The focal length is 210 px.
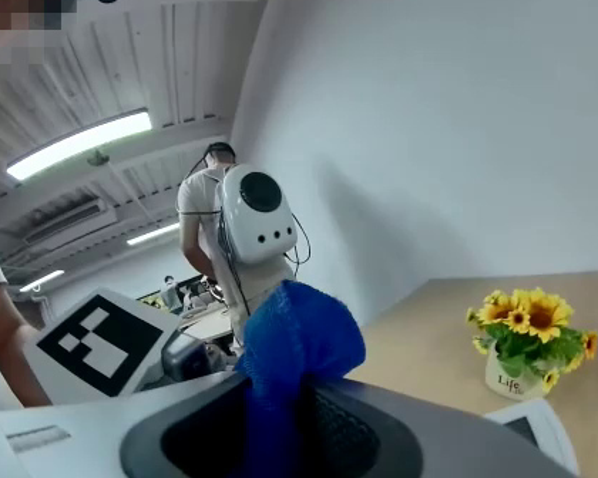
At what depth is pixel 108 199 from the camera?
2.975m

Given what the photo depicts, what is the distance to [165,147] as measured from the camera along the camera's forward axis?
222.4 centimetres

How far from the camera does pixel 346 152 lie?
1.094m

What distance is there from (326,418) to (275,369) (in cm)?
3.1

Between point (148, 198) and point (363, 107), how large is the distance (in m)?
4.060

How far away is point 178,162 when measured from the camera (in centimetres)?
310.1

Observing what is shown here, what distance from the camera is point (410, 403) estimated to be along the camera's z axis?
0.060 m

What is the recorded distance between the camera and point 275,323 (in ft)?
0.318

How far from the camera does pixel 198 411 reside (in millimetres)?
51

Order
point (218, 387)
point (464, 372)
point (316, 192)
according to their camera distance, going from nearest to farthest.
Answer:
point (218, 387), point (464, 372), point (316, 192)

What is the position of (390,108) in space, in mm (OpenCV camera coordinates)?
(375, -535, 803)

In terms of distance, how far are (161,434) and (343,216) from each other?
1283mm

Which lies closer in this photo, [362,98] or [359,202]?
[362,98]

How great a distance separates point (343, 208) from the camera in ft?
4.103

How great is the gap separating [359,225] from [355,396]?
45.96 inches

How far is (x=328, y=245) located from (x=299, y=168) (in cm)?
56.8

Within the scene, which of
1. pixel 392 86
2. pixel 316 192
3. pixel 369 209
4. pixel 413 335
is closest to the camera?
pixel 413 335

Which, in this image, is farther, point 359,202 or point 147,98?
point 147,98

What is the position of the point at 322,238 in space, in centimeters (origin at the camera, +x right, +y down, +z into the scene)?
(16.5, -0.7, 152.0)

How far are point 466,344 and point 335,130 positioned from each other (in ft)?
3.577

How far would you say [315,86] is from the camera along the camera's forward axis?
1.090 meters

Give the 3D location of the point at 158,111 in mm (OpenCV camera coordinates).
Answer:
(-1444, -1413, 1901)

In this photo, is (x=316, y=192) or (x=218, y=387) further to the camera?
(x=316, y=192)
